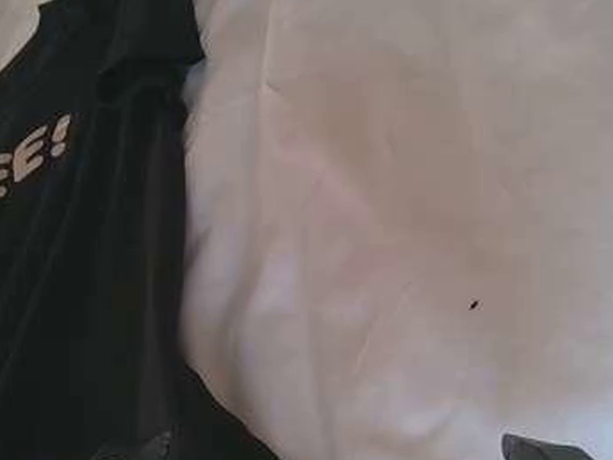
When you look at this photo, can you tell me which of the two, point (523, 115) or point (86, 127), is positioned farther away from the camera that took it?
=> point (86, 127)
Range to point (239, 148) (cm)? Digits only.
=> 39
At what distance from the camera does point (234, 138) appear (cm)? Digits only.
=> 40
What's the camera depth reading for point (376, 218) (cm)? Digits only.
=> 31
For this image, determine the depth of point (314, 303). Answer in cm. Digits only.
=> 31
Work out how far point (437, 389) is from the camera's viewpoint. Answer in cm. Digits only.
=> 25
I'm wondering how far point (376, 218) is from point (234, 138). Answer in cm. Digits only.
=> 13
